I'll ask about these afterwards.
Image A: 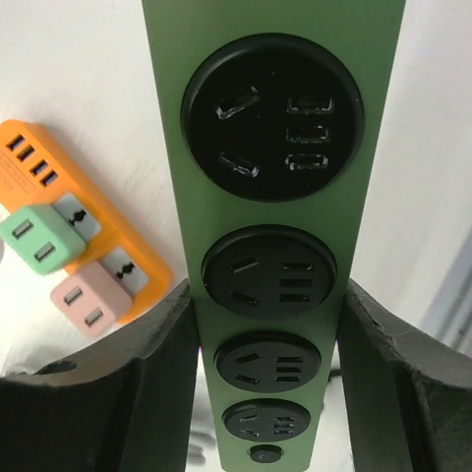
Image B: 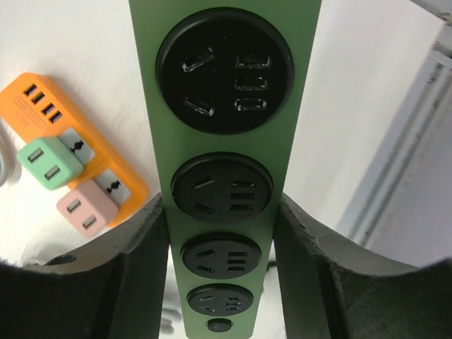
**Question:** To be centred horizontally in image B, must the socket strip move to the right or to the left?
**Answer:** right

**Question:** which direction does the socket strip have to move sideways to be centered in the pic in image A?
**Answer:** right

